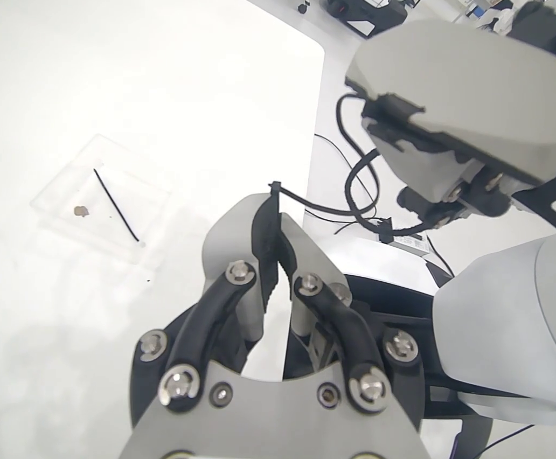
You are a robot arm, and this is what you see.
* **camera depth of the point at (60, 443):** 19 centimetres
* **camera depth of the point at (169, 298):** 26 centimetres
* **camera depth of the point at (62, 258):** 23 centimetres
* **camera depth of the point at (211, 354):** 7 centimetres
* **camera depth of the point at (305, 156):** 42 centimetres
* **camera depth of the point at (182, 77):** 37 centimetres
